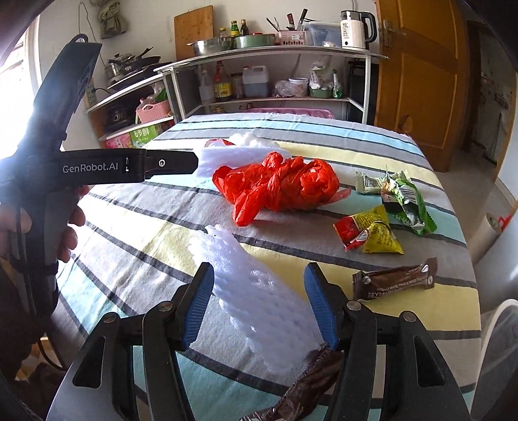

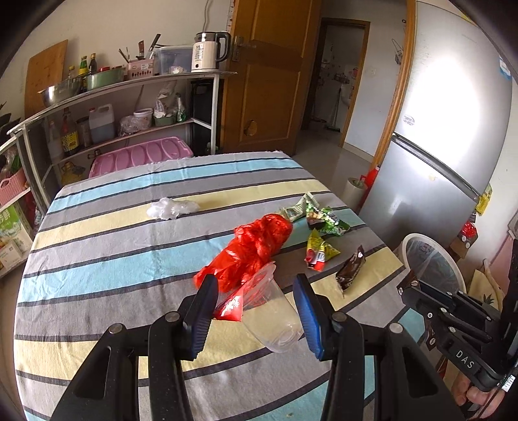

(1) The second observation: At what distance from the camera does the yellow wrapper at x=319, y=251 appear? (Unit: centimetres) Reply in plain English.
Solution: Roughly 23.0cm from the viewpoint.
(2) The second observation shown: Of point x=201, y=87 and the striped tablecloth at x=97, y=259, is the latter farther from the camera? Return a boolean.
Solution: False
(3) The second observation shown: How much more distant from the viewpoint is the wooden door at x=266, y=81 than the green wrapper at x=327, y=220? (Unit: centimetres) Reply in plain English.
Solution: by 85.5cm
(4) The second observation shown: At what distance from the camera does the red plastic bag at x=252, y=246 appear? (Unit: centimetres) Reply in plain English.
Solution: 19.7cm from the camera.
